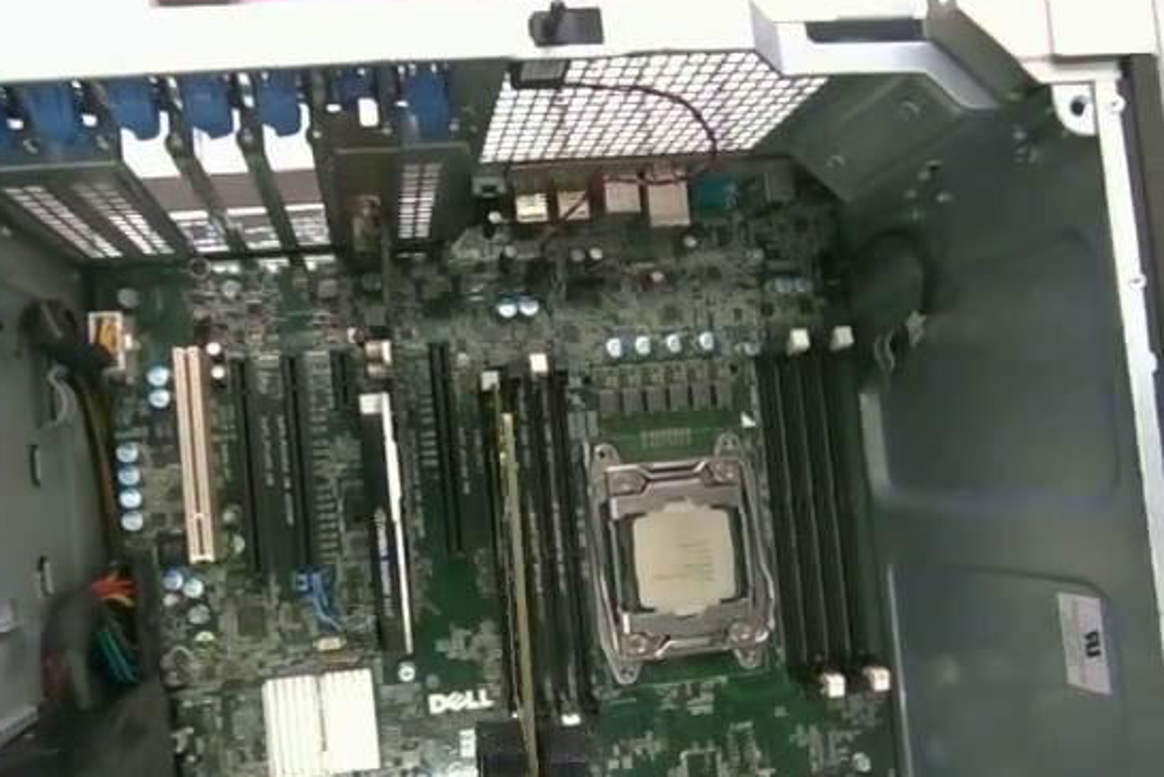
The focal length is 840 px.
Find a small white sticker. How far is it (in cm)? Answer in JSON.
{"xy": [1077, 648], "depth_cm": 26.9}
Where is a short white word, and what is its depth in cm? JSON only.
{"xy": [456, 703], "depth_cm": 35.2}
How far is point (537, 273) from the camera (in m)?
0.36
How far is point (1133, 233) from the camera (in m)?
0.23
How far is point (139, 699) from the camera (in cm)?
29.0
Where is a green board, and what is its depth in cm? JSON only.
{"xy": [667, 722], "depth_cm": 36.1}
